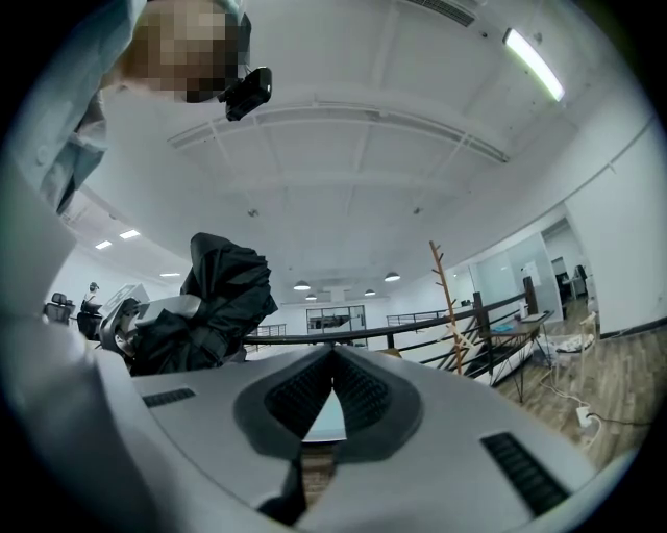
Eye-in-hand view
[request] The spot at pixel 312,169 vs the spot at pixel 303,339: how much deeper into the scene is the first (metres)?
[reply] 1.22 m
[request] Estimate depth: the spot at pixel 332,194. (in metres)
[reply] 3.12 m
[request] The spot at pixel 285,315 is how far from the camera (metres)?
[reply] 7.22 m
